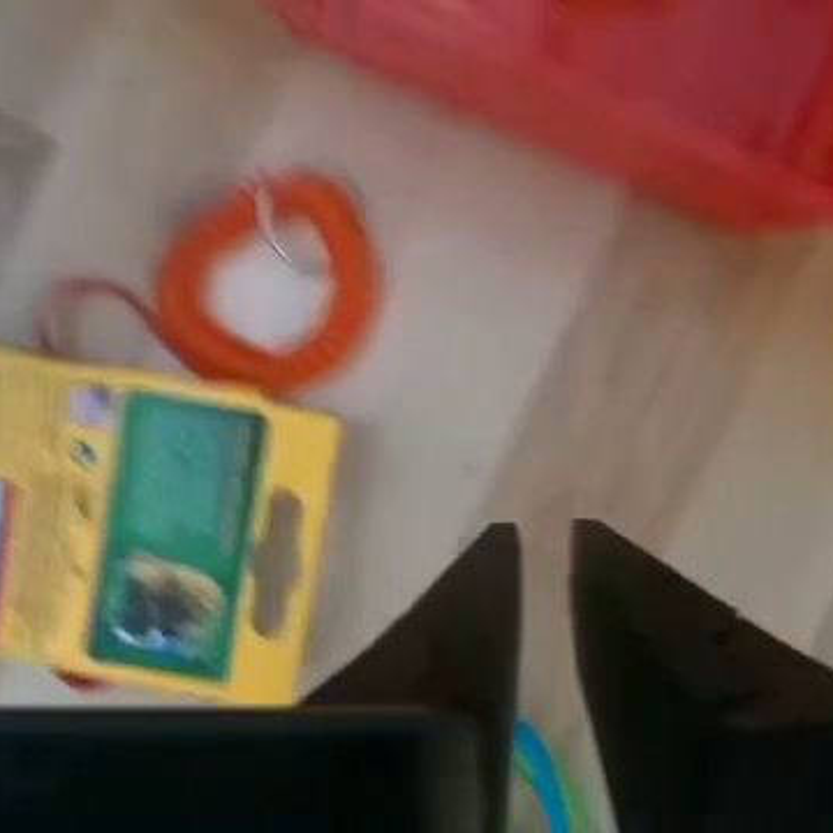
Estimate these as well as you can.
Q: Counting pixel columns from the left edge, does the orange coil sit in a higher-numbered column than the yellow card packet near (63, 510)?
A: yes
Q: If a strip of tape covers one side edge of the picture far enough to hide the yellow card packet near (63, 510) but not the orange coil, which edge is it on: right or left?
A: left
